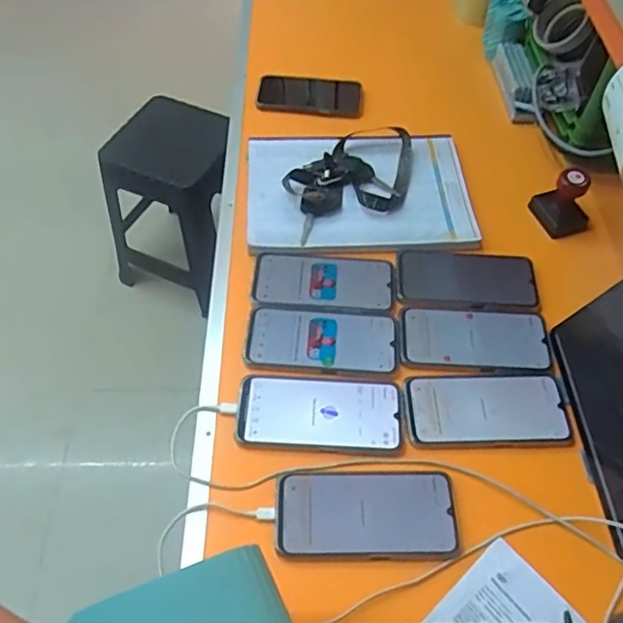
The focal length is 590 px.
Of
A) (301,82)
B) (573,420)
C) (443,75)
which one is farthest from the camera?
(443,75)

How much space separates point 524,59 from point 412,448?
68.3cm

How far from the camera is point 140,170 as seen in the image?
4.589 feet

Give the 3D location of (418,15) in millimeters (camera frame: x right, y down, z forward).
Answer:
(199, -550, 1091)

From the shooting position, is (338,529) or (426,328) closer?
(338,529)

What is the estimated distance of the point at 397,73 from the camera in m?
1.110

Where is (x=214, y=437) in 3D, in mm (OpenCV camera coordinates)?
(-99, 129, 607)

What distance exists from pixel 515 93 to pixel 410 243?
1.134ft

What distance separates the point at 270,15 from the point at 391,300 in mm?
663

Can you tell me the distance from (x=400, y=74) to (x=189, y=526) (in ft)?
2.945

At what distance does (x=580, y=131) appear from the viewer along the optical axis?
0.793 meters

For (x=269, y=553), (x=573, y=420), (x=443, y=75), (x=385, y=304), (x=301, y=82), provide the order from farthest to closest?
(x=443, y=75)
(x=301, y=82)
(x=385, y=304)
(x=573, y=420)
(x=269, y=553)

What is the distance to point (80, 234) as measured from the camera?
5.888ft

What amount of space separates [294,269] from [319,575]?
13.70 inches

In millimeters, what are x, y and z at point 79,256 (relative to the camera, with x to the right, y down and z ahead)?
(-717, -169, 1836)

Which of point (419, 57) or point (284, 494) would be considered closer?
point (284, 494)

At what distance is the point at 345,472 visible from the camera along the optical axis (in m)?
0.585

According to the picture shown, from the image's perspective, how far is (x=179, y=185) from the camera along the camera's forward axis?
4.626ft

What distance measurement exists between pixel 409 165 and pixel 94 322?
1.293m

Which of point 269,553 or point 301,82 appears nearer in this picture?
point 269,553

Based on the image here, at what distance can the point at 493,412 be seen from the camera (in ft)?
2.034

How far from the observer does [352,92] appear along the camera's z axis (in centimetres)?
100.3

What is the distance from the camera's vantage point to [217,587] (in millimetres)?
386
